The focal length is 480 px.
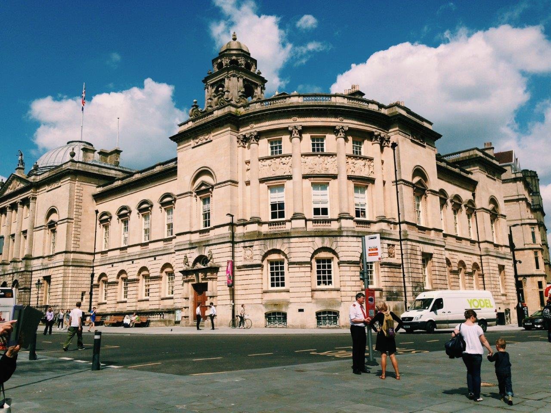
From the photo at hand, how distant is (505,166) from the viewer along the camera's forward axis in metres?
72.3

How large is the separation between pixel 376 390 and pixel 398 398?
800 millimetres

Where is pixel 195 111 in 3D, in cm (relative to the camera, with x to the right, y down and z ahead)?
(-725, -857, 4300)

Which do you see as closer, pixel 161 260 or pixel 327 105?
pixel 327 105

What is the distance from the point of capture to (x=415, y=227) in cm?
3841

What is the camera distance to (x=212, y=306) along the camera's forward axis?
3462 cm

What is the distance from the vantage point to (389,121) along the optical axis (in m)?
38.9

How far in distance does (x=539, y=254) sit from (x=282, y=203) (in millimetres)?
49253

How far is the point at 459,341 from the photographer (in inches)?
349

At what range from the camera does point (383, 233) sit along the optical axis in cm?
3562

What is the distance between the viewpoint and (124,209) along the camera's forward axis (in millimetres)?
49906

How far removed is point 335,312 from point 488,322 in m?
11.0

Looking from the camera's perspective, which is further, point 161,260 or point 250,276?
point 161,260

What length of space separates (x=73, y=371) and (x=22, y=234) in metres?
52.7

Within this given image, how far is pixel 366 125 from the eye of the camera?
3762 centimetres

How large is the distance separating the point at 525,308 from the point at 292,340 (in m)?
33.0

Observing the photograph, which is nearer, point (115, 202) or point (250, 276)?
point (250, 276)

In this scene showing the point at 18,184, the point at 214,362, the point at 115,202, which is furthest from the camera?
the point at 18,184

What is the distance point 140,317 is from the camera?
134ft

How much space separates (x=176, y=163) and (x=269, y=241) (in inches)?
588

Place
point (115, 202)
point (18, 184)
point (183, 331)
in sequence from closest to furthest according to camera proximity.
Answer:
point (183, 331), point (115, 202), point (18, 184)

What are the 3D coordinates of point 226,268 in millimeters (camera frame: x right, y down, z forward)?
(-3703, 4641, 35781)

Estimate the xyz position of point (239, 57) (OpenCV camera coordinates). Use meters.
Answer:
(-3.52, -14.77, 47.16)
